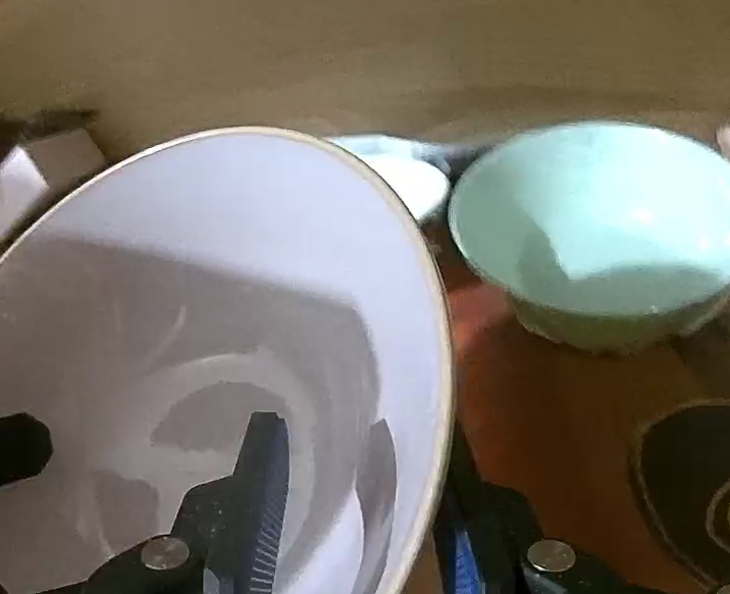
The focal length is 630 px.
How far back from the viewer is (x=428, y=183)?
1.045ft

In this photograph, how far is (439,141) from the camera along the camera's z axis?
363 millimetres

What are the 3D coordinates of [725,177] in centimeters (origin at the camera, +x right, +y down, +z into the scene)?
(17.0, -5.5, 25.8)

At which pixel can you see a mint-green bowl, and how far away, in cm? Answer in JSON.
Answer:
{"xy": [607, 230], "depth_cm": 30.8}

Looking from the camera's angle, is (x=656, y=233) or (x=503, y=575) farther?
(x=656, y=233)

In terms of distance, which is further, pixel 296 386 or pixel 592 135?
pixel 592 135

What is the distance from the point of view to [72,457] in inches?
6.63

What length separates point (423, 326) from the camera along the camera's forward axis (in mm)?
105

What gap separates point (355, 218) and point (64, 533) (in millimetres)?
119

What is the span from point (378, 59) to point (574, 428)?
22.5cm

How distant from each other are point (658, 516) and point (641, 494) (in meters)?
0.012

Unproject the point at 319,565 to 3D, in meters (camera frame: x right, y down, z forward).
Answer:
(-0.009, 0.058, 0.126)

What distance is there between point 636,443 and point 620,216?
5.14 inches

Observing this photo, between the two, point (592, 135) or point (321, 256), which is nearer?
point (321, 256)

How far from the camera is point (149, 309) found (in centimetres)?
17.8

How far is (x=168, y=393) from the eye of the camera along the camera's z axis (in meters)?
0.174

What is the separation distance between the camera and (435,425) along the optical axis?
0.090m

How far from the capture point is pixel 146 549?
0.254 feet
